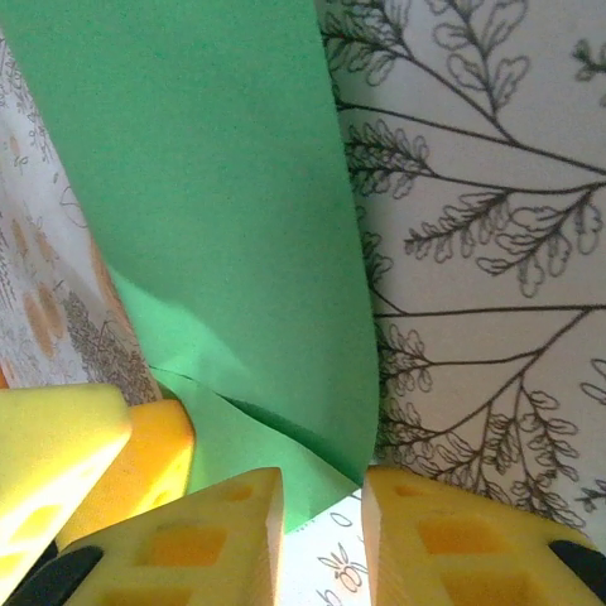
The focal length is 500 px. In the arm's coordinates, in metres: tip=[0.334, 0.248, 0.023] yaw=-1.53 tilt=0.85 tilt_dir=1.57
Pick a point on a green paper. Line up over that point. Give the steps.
Green paper: pixel (188, 110)
Spot straight below the gripper: (347, 473)
Offset right in the picture ≈ -0.037 m
Offset up in the picture ≈ 0.067 m
Picture right, in the arm's axes = (cos(yaw), sin(yaw)) = (cos(-1.53), sin(-1.53)) = (0.041, -0.999)
Picture up, in the arm's axes = (-sin(yaw), cos(yaw)) = (0.999, 0.041)
Move = offset right × picture right + offset up × picture up = -0.037 × (0.041, -0.999) + 0.067 × (0.999, 0.041) = (0.065, 0.040) m
New position = tip + move = (0.334, 0.248) + (0.065, 0.040) = (0.399, 0.288) m
Length of the move = √(0.065² + 0.040²) = 0.076 m
Lined up before moving (within 0.02 m)? 0.076 ≥ 0.02, so no
